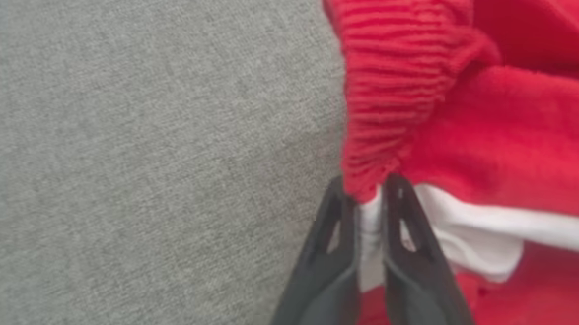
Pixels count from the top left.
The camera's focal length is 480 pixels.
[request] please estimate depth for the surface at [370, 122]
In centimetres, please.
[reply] 9.3cm
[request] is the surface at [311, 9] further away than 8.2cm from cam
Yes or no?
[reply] yes
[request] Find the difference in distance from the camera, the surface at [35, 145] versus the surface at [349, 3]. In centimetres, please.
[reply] 7.7cm
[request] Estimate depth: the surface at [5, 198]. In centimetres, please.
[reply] 15.6cm
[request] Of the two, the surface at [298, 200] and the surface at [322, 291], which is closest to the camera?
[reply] the surface at [322, 291]
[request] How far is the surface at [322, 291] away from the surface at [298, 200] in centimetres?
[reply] 7.8cm
